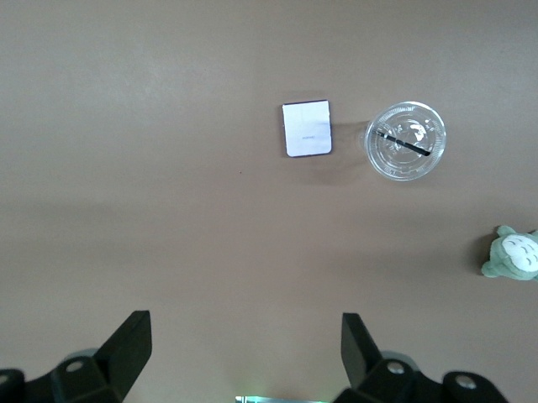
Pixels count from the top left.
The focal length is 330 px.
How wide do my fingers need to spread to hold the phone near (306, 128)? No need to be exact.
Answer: Roughly 8cm
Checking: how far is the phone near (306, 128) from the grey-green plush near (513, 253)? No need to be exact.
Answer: Roughly 38cm
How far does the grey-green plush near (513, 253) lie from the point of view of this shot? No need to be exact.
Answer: Roughly 51cm
